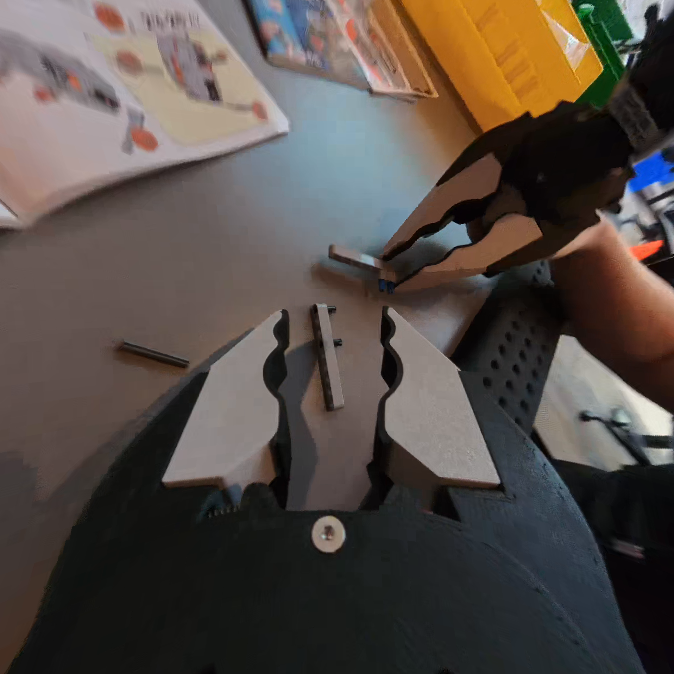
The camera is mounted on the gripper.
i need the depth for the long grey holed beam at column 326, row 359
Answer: The long grey holed beam at column 326, row 359 sits about 18.3 centimeters away.
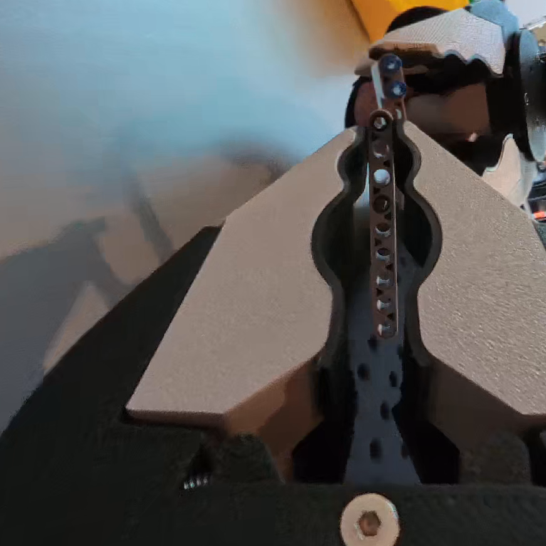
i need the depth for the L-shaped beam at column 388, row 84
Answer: The L-shaped beam at column 388, row 84 sits about 13.7 centimeters away.
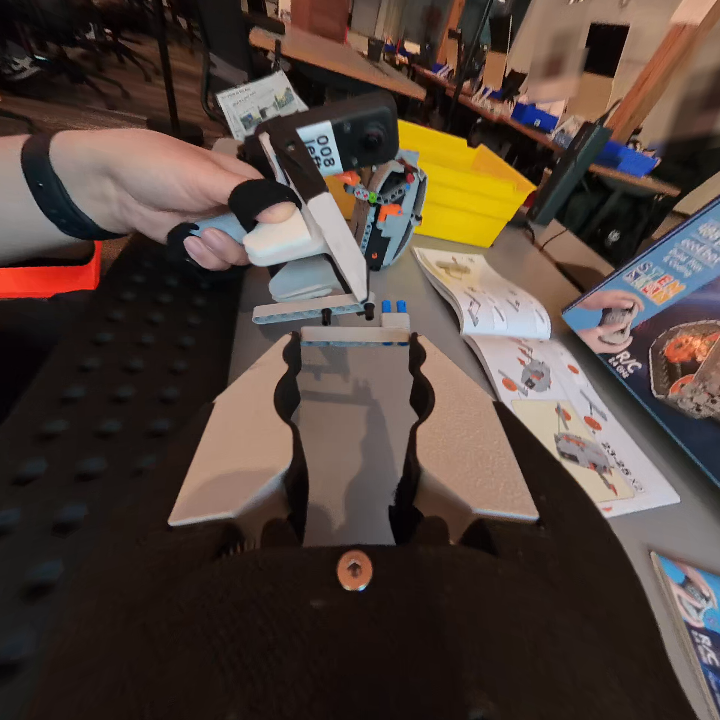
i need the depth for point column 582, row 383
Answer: Point column 582, row 383 sits about 31.2 centimeters away.
